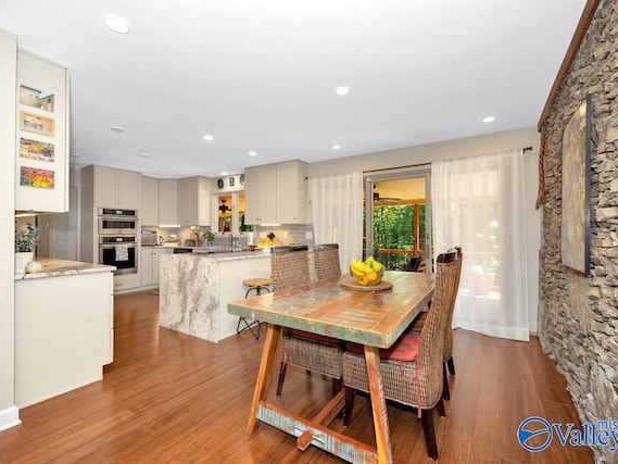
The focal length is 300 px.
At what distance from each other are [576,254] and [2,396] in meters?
3.70

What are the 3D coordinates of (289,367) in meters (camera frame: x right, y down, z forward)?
(-0.18, 1.25, 2.75)

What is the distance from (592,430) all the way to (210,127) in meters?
4.03

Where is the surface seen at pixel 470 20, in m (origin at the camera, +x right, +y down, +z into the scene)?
(0.94, -1.24, 1.76)

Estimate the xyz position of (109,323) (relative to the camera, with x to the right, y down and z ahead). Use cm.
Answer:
(-167, 76, 244)

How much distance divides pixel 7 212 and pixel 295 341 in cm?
199

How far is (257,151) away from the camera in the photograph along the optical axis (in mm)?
4525

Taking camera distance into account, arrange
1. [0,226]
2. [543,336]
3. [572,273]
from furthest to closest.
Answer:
[543,336], [572,273], [0,226]

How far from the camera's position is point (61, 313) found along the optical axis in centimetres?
214

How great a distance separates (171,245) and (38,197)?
4.70 metres

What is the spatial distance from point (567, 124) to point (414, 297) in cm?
184

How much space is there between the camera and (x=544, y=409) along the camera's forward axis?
2.07 metres

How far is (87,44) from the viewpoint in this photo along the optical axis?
1.93 meters

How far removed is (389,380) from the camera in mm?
1608

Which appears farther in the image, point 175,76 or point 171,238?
point 171,238

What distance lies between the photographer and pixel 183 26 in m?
1.78

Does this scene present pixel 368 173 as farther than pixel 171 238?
No

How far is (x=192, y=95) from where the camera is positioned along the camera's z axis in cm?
266

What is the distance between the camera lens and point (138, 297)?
5.42 meters

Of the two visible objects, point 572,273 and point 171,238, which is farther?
point 171,238

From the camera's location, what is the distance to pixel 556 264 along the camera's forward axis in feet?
8.96

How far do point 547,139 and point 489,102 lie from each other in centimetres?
80

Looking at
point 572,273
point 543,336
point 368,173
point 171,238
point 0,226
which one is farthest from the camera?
point 171,238
